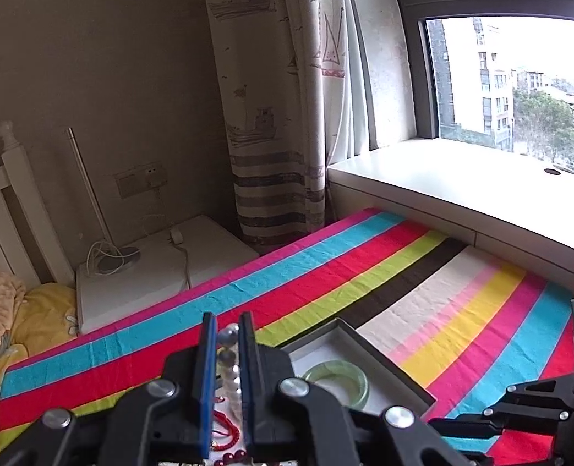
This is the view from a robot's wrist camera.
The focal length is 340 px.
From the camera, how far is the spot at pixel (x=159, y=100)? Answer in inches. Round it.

39in

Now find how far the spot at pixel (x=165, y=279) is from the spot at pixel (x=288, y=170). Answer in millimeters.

455mm

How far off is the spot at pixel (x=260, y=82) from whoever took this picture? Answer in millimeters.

856mm

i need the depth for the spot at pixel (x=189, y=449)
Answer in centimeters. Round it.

6cm

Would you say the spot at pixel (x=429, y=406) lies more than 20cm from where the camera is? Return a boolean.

true

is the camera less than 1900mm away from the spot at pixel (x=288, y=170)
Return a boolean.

true

